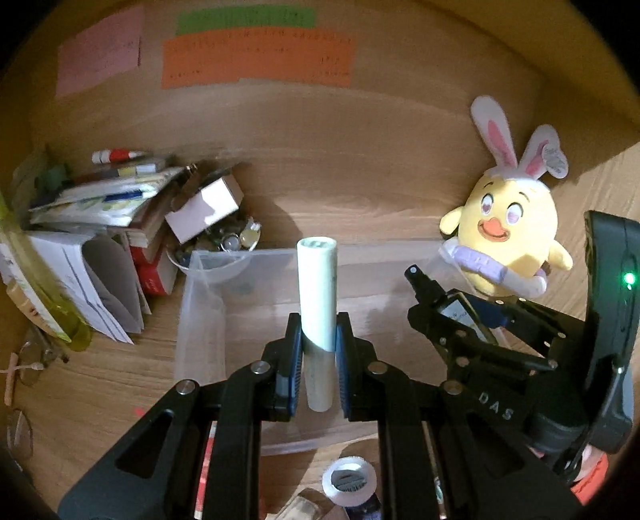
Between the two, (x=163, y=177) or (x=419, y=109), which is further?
(x=419, y=109)

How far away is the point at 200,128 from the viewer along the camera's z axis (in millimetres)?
220

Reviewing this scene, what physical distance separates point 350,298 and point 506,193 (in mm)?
239

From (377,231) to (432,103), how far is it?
7.93 inches

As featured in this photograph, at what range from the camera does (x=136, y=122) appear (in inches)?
7.44

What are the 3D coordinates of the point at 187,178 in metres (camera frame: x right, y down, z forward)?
(-0.135, -0.082, 0.217)

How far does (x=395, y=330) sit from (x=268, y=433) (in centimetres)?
16.6

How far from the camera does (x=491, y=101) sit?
211 millimetres

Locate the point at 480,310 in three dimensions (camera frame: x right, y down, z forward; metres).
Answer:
(0.122, 0.039, 0.154)

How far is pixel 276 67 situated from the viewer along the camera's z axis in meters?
0.192

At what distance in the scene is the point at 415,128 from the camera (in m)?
0.258

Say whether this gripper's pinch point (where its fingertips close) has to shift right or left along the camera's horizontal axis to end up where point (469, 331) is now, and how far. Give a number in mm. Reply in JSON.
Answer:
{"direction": "right", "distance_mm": 89}

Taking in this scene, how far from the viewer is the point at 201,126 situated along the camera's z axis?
21.8cm

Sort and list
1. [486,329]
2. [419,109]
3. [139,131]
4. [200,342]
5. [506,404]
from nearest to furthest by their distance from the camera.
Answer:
1. [506,404]
2. [486,329]
3. [200,342]
4. [139,131]
5. [419,109]

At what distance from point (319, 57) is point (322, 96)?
0.154 feet

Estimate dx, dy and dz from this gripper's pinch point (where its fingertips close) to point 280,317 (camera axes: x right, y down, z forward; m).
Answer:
(-0.041, 0.026, 0.118)

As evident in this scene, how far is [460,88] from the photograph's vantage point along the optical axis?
21.9cm

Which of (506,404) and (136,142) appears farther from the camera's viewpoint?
(136,142)

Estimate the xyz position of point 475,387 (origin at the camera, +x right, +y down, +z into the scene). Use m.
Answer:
(0.069, 0.057, 0.082)

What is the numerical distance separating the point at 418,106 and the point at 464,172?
0.434 feet

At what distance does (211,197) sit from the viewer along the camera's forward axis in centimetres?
20.8

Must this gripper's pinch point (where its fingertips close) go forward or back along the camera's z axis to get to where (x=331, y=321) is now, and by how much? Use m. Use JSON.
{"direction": "back", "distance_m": 0.028}

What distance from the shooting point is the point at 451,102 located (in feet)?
0.768

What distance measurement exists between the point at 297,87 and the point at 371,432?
29.9 cm

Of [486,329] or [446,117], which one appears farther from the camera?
[446,117]

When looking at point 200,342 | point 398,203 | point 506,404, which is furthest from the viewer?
point 398,203

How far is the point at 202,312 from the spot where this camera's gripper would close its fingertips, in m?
0.114
